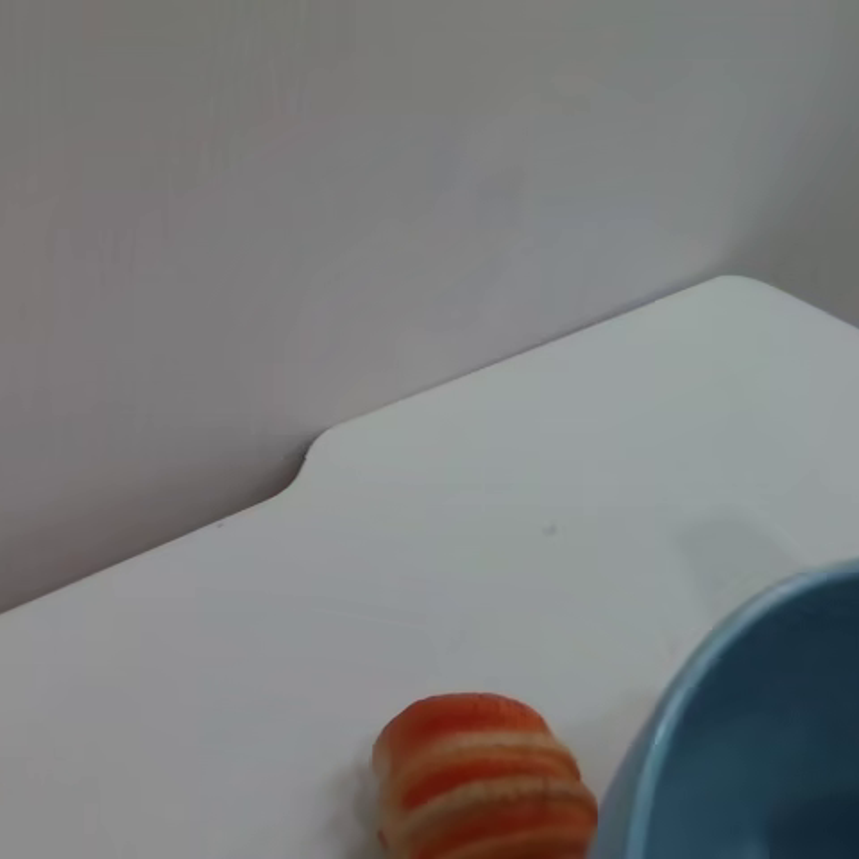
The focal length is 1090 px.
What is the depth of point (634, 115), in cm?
51.3
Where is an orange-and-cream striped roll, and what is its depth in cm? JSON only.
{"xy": [480, 782], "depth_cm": 29.0}
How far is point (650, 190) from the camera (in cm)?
56.6
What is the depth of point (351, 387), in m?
0.48
